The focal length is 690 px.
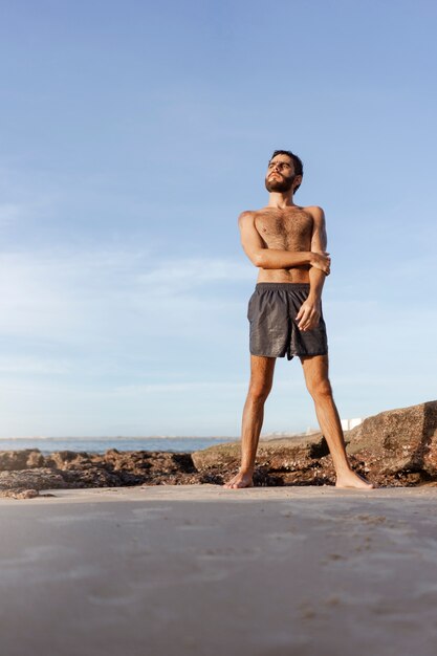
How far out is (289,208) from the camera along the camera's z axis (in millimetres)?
5363

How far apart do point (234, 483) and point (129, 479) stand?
89.0 inches

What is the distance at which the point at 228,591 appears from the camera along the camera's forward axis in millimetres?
1798

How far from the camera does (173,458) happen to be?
825cm

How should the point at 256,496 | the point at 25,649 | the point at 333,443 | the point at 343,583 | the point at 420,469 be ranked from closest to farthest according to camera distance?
the point at 25,649 < the point at 343,583 < the point at 256,496 < the point at 333,443 < the point at 420,469

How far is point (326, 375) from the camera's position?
16.5 feet

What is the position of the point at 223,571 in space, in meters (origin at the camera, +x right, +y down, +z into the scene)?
(0.01, 0.69, 1.96)

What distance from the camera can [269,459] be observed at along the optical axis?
695cm

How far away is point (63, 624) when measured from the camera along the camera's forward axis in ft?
5.21

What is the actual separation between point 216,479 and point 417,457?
6.15 ft

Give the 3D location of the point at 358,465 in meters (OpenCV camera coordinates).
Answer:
(1.34, 1.32, 6.58)

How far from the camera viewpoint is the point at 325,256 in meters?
5.10

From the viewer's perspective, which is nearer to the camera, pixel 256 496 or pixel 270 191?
pixel 256 496

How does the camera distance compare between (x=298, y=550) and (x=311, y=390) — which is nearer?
(x=298, y=550)

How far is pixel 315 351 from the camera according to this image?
5.00 m

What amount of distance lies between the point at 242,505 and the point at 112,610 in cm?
144

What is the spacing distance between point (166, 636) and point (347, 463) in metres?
3.52

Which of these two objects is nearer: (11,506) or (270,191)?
(11,506)

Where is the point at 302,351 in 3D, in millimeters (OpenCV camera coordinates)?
(608, 171, 4996)

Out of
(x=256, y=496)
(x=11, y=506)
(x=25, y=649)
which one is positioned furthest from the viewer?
(x=256, y=496)

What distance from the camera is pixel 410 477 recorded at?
623 cm

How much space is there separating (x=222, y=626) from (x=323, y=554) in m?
0.65

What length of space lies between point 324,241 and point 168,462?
3.79 meters
